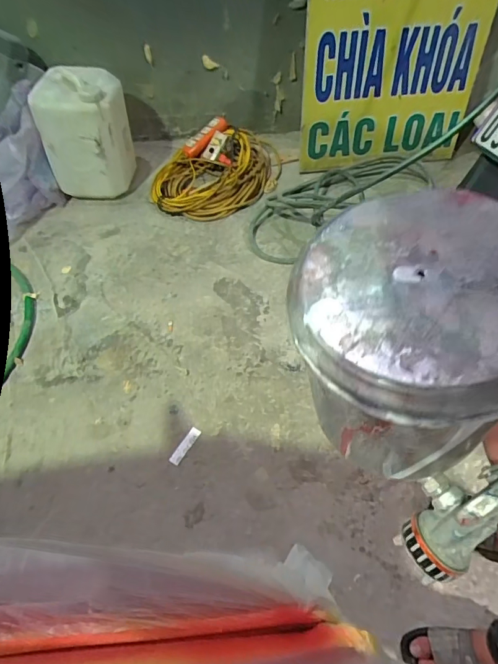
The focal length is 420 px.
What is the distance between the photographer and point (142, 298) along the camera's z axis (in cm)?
126.3

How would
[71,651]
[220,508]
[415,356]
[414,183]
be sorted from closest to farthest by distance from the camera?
[415,356] → [71,651] → [220,508] → [414,183]

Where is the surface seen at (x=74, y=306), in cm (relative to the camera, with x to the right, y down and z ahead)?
(-52.9, -7.6, 127.2)

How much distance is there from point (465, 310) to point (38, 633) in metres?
0.219

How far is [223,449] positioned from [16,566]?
2.704 feet

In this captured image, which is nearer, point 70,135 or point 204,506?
point 204,506

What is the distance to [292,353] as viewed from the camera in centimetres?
115.9

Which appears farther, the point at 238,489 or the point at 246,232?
the point at 246,232

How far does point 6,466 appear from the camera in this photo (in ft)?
3.352

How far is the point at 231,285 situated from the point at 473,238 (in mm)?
1169

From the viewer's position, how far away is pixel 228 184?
56.74 inches

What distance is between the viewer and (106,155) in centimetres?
132.6

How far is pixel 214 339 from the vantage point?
46.64 inches

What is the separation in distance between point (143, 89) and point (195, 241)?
1.918 feet

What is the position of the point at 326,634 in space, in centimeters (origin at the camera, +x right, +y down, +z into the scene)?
(4.8, 18.7, 26.0)

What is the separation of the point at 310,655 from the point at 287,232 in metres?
1.300

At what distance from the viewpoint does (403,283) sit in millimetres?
124

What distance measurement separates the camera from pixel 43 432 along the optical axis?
1.057m

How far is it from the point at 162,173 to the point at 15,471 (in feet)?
3.608

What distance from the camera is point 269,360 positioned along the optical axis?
1147mm

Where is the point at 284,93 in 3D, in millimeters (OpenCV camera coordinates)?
(130, -872, 1530)

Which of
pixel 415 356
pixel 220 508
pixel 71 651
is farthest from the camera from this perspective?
pixel 220 508

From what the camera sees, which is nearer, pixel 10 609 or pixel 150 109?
pixel 10 609
